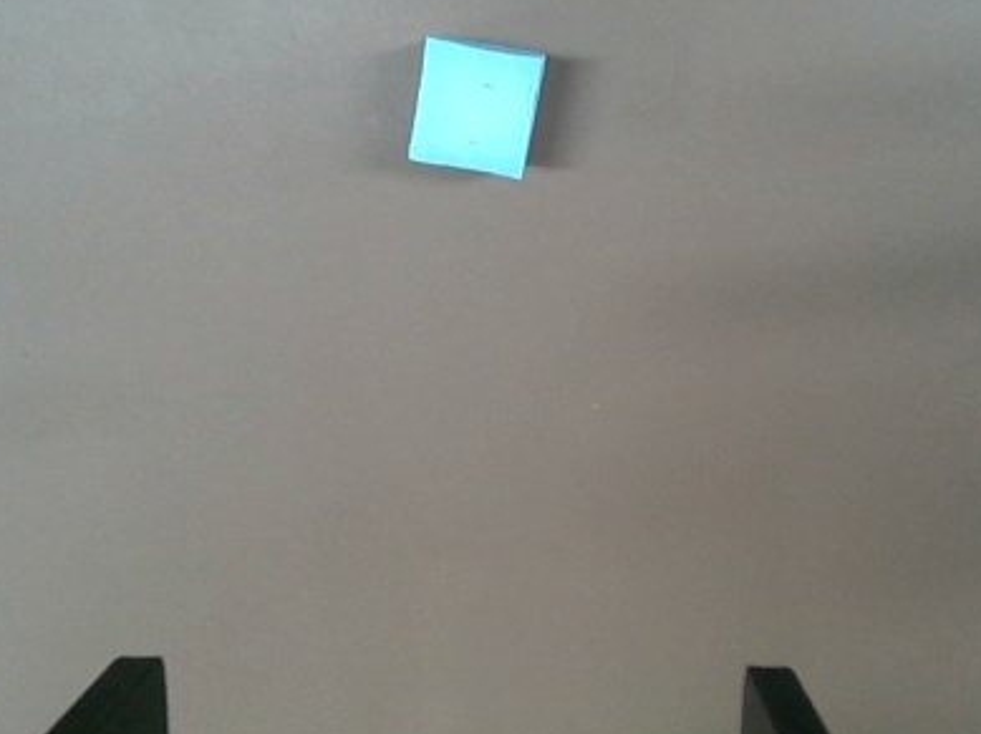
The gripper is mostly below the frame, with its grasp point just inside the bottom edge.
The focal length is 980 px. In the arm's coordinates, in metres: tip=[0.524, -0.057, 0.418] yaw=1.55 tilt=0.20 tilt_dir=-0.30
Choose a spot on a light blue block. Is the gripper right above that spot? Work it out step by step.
Light blue block: pixel (477, 89)
Spot straight below the gripper: (537, 262)
Error right in the image ~ -0.026 m
Error up in the image ~ 0.098 m
Image right, in the arm's axes = (cos(yaw), sin(yaw)) = (cos(1.55), sin(1.55)) = (0.021, 1.000)
Image up, in the arm's axes = (-sin(yaw), cos(yaw)) = (-1.000, 0.021)
Move = error right * image right + error up * image up = -0.026 * (0.021, 1.000) + 0.098 * (-1.000, 0.021) = (-0.099, -0.024) m
New position = tip + move = (0.524, -0.057) + (-0.099, -0.024) = (0.425, -0.081) m
Distance to move = sqrt((-0.099)**2 + (-0.024)**2) = 0.102 m
Lined up (within 0.02 m)? 0.102 >= 0.02, so no
